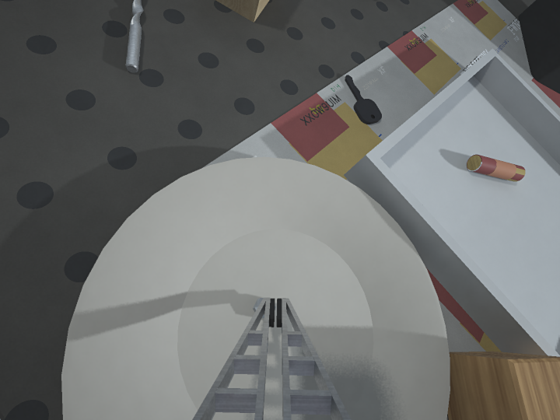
Any idea how far the key @ (363, 106) is from the battery @ (495, 168)? Use a full sentence.
Answer: The Euclidean distance from the key @ (363, 106) to the battery @ (495, 168) measures 12.2 centimetres.
Please tell me whether the battery @ (495, 168) or the point at (211, 68) is farther from the camera. Use a full sentence.
Answer: Of the two, the battery @ (495, 168) and the point at (211, 68), the farther is the battery @ (495, 168).
Camera-wise, the plate @ (214, 281) or the key @ (363, 106), which is closer? Use a full sentence.
Answer: Of the plate @ (214, 281) and the key @ (363, 106), nearest the camera position is the plate.
I want to know how far the cube @ (504, 386) is from the camera. Use a full sentence.
Answer: Seen from the camera, the cube @ (504, 386) lies at a depth of 14.0 centimetres.
Based on this photo, what's the distance between the point at (285, 26) and the plate @ (214, 281)? Use a full sentence.
Answer: Measured point to point, the point at (285, 26) and the plate @ (214, 281) are 21.8 centimetres apart.
How much greater is the camera distance to the point at (515, 266) than to the point at (233, 195)? Use a full sentence.
Answer: The camera's distance to the point at (515, 266) is greater than its distance to the point at (233, 195) by 6.3 centimetres.
